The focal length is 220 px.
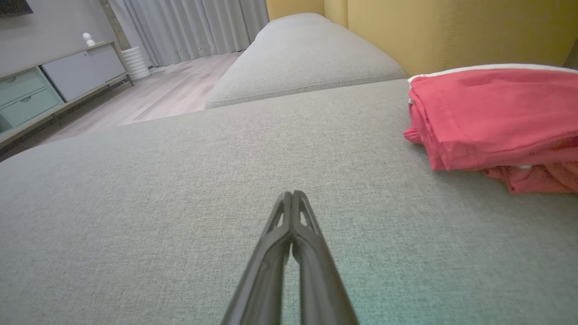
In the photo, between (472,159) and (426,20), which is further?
(426,20)

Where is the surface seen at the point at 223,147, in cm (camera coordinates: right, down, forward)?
(-7.8, -4.0, 26.4)

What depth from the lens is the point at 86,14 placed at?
2.30 metres

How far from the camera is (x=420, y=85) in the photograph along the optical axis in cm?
21.8

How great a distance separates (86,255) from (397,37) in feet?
2.71

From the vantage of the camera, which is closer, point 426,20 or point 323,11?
point 426,20

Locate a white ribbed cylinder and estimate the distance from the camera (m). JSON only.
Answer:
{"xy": [136, 63], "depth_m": 2.741}

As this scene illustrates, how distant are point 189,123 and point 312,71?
0.36m

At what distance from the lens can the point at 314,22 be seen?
1.39m

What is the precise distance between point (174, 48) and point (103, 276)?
4.06 metres

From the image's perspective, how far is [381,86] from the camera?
36.3 centimetres

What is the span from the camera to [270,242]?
0.245 feet

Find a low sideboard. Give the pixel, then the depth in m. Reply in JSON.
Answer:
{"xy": [54, 76], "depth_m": 1.728}

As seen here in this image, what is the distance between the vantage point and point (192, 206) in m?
0.20

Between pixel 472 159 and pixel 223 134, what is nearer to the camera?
pixel 472 159

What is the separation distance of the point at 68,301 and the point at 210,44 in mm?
3888

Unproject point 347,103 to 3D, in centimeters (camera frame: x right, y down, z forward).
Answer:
(8.3, -11.0, 31.6)

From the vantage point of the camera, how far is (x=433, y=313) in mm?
118

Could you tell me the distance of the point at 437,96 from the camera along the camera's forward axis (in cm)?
18.4
